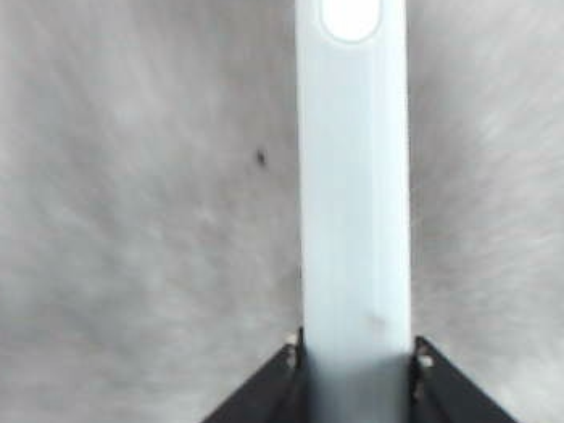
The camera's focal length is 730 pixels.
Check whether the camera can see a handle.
Yes.
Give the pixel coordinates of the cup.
I can't spot any cup.
